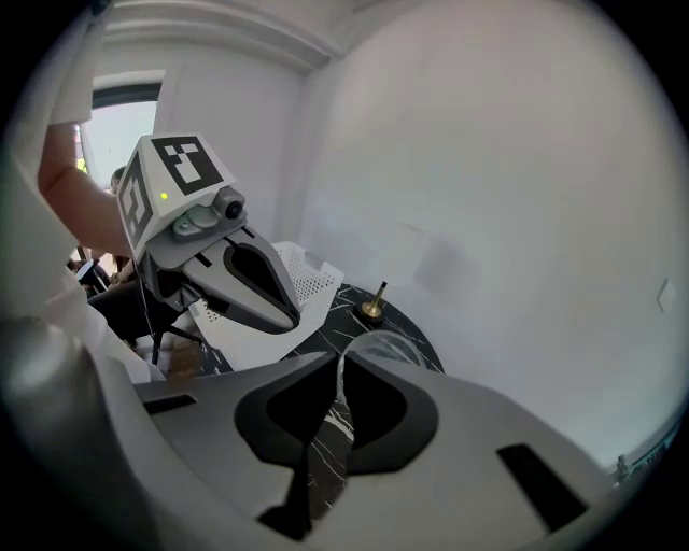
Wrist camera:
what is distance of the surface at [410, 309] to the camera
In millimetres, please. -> It's 676 millimetres away.
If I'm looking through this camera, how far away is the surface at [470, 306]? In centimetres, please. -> The surface at [470, 306] sits about 50 centimetres away.
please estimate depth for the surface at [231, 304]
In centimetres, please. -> It's roughly 10 centimetres from the lens.
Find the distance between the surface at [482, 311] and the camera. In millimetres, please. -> 467 millimetres, roughly.
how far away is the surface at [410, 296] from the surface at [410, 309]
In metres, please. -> Somewhere around 0.06 metres.
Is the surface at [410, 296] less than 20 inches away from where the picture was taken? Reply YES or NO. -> NO.
